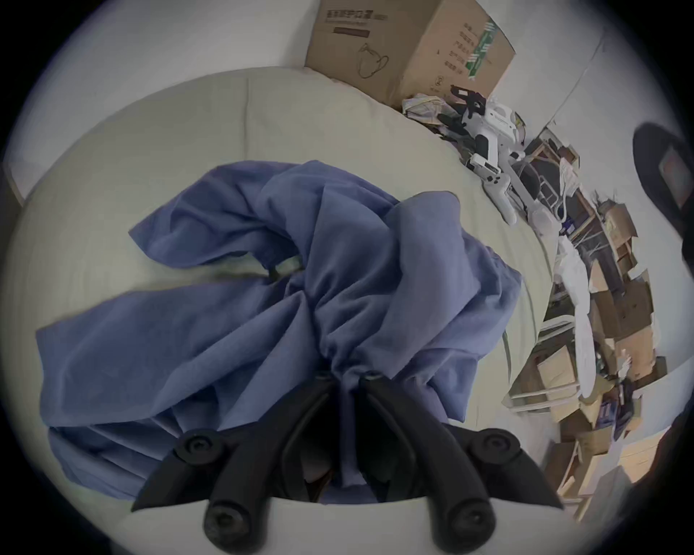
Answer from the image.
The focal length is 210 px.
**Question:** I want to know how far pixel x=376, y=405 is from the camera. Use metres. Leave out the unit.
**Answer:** 0.070

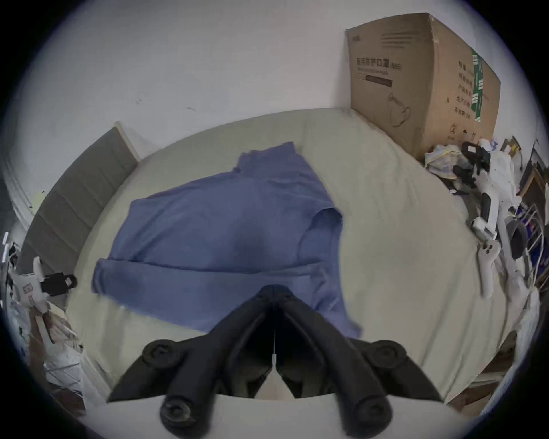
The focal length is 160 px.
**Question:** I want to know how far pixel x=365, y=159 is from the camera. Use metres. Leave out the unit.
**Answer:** 0.375

